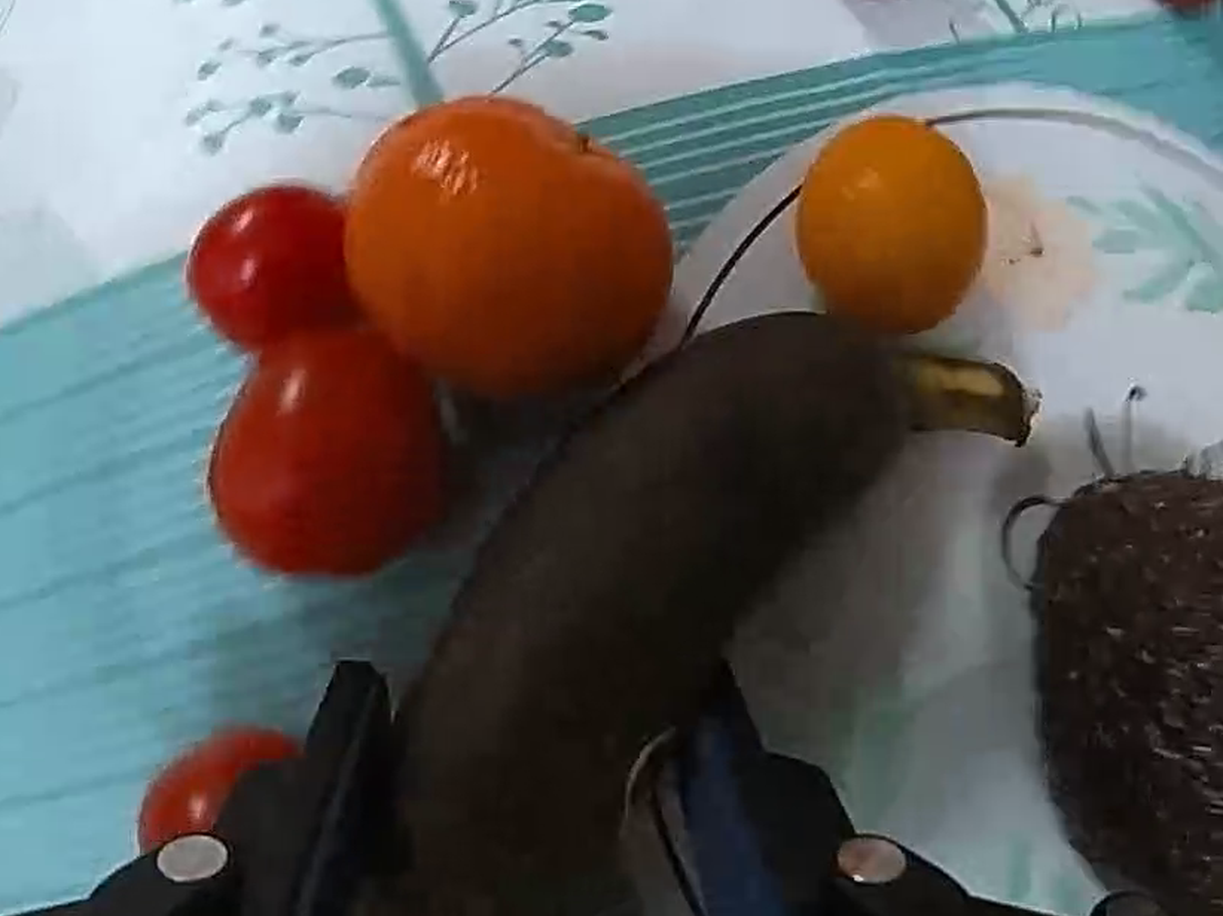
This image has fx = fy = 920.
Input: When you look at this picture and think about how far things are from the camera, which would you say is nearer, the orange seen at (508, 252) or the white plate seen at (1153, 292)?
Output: The orange.
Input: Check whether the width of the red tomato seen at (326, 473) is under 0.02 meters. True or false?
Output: False.
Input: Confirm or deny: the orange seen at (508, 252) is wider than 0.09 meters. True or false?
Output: False.
